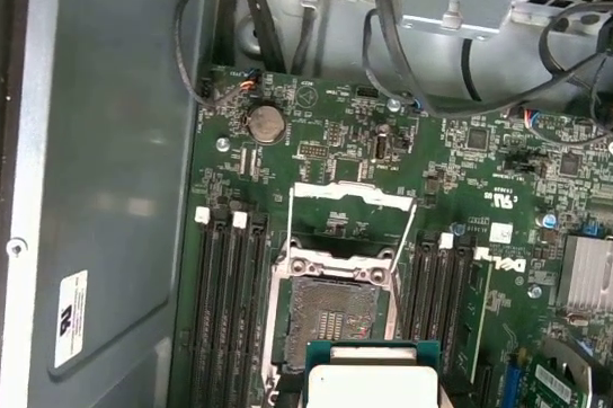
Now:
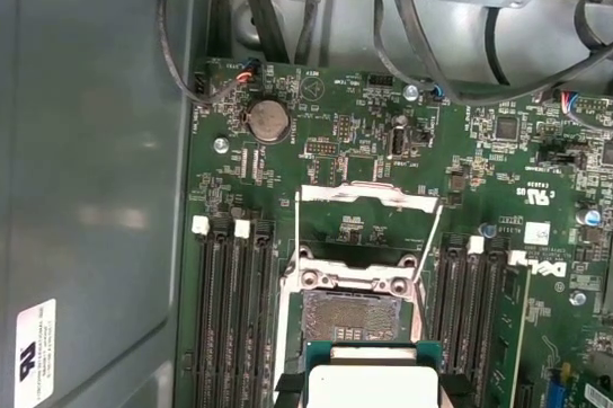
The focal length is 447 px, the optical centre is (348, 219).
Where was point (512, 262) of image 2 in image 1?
[477, 257]
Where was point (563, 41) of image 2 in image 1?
[530, 64]
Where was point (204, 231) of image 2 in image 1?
[205, 221]
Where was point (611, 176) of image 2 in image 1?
[567, 185]
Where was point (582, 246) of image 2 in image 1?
[539, 245]
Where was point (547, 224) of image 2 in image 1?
[510, 225]
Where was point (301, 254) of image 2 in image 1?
[291, 244]
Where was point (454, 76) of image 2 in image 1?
[432, 91]
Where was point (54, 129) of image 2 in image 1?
[93, 128]
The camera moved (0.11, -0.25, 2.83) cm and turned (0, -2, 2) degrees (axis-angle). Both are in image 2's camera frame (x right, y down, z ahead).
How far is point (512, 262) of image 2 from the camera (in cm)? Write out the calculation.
Match in image 1: (477, 257)
Lens distortion: small
Without the rotation = (477, 257) rotated by (0, 2, -2) degrees = (495, 253)
Parallax in x = 495 - 512 = -17 px
Pixels from centre = 495 - 348 = 147 px
Depth = (focal length * move right - pixels from centre * move ahead) / parallax = (447 * 0.11 - 147 * 2.83) / (-17) = (49.17 - 416.01) / (-17) = -366.84 / (-17) = 21.6 cm
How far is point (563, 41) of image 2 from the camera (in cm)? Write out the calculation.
Match in image 1: (530, 64)
Lens distortion: small
Without the rotation = (530, 64) rotated by (0, 2, -2) degrees = (543, 55)
Parallax in x = 543 - 563 = -20 px
Pixels from centre = 543 - 348 = 195 px
Depth = (focal length * move right - pixels from centre * move ahead) / parallax = (447 * 0.11 - 195 * 2.83) / (-20) = (49.17 - 551.85) / (-20) = -502.68 / (-20) = 25.1 cm
